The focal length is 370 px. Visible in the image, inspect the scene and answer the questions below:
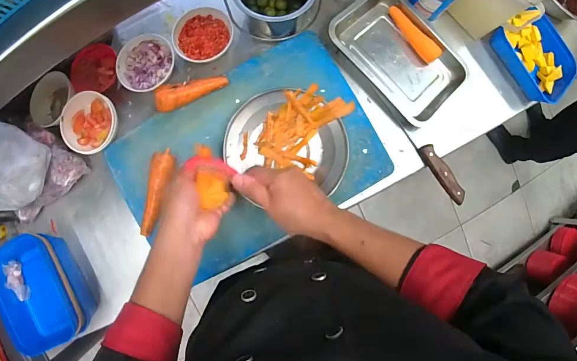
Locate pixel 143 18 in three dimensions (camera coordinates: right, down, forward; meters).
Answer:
(-0.281, -0.323, 0.631)

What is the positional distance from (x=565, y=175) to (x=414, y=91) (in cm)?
154.8

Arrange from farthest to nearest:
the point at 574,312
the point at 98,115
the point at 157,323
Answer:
the point at 574,312, the point at 98,115, the point at 157,323

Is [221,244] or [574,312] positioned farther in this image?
[574,312]

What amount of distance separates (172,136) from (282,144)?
7.56 inches

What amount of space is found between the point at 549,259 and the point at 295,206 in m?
1.511

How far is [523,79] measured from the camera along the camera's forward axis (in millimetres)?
642

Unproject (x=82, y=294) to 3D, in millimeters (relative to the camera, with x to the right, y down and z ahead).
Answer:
(-372, 205, 564)

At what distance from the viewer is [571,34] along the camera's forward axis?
661 mm

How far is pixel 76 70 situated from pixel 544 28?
1014 millimetres

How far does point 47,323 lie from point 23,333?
7.0cm

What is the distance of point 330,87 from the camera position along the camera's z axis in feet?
2.064

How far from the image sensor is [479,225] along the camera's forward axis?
154.3 centimetres

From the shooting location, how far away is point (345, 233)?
448 mm

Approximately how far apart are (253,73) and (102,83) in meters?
0.284

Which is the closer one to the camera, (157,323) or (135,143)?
(157,323)

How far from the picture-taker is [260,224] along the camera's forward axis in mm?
605

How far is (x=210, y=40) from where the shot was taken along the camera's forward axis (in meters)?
0.608

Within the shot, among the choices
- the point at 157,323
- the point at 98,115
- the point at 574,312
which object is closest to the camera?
the point at 157,323

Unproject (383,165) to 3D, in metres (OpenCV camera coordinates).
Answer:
(0.167, -0.028, 0.633)

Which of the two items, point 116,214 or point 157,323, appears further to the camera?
point 116,214

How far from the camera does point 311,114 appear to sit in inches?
23.99

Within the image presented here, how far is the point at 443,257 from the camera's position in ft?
1.316
